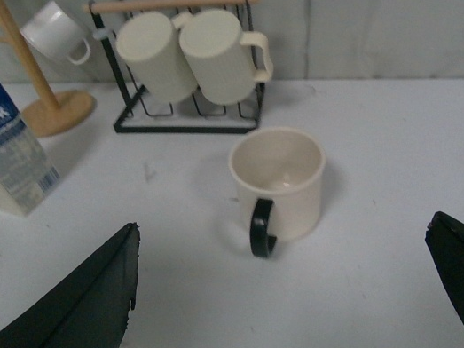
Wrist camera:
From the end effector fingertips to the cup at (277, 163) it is 313 millimeters.
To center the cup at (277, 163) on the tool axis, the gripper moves 33 millimeters right and 155 millimeters down.
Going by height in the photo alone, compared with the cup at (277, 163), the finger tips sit lower.
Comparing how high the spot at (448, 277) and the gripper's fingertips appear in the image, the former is lower.
